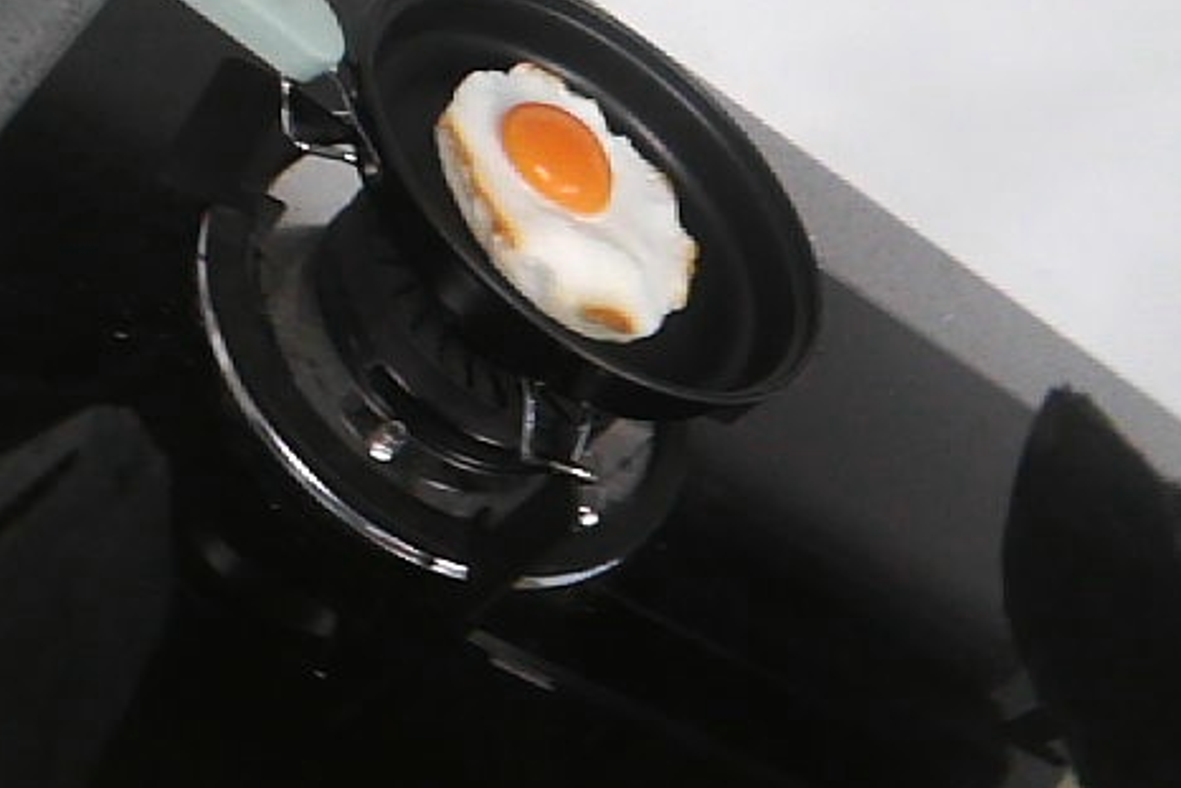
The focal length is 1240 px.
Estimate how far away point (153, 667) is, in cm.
28.1
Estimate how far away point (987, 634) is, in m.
0.491
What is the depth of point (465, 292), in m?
0.309
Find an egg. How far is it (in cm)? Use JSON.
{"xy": [571, 216], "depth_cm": 36.6}
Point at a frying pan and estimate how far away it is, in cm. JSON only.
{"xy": [449, 21], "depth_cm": 39.0}
